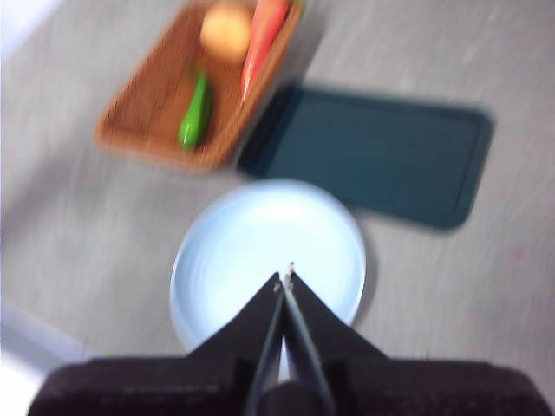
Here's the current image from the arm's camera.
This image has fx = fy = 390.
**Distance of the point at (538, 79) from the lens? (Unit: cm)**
Approximately 44.5 centimetres

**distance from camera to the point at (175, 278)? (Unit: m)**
Approximately 0.418 metres

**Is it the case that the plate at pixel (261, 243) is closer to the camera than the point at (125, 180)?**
Yes

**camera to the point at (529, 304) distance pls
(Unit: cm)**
Approximately 33.7 centimetres

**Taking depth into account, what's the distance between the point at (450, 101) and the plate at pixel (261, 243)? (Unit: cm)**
Approximately 27.5 centimetres

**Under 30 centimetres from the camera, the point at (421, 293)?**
No

